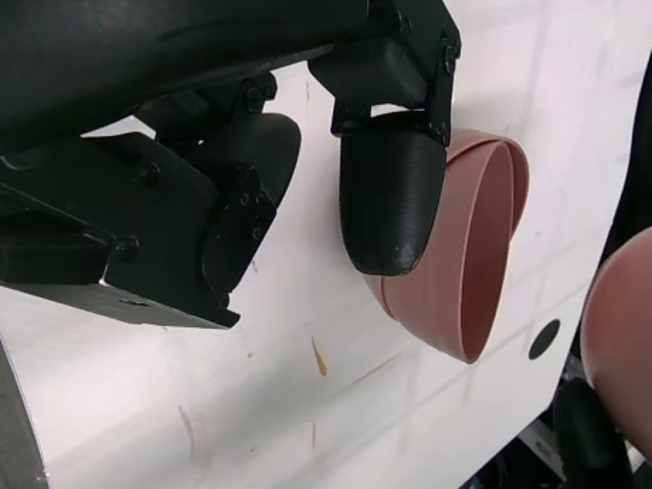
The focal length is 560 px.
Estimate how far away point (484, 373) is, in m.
0.61
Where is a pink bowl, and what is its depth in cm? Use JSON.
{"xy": [445, 301], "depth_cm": 27.8}
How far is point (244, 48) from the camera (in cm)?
7.4
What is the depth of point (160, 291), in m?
0.09
